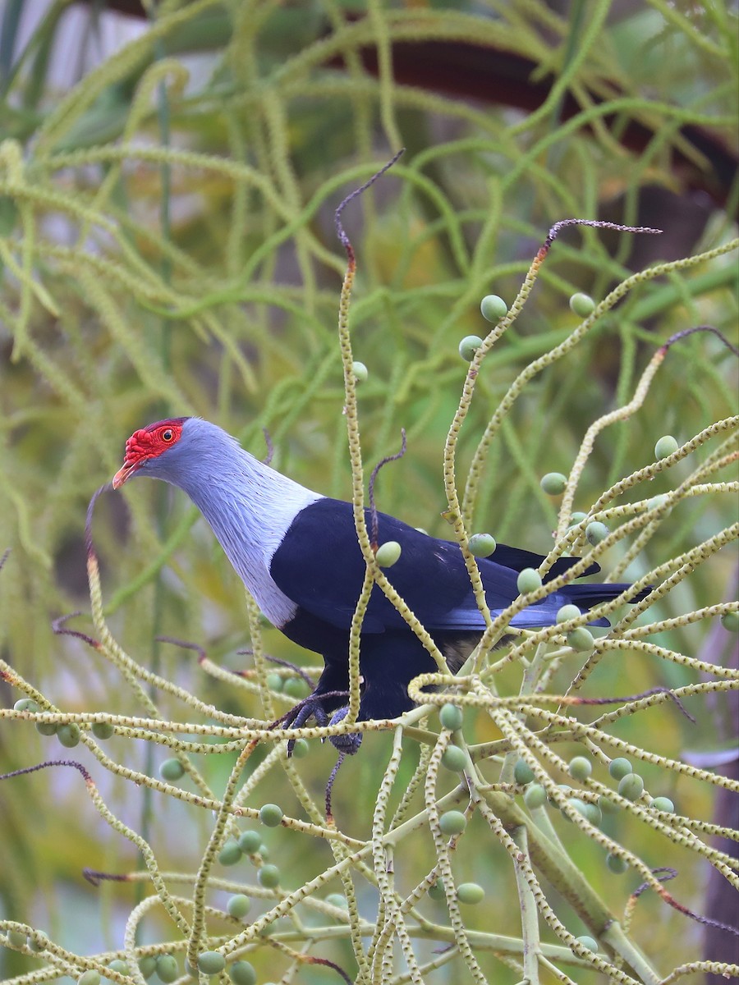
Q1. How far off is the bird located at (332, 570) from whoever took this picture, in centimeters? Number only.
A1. 80

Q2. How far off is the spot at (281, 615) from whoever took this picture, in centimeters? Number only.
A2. 80

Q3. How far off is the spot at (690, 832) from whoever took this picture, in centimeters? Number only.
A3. 61

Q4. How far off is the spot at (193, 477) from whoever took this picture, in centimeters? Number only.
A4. 80

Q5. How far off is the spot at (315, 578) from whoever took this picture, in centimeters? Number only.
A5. 79

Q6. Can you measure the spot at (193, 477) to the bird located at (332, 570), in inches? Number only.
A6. 3

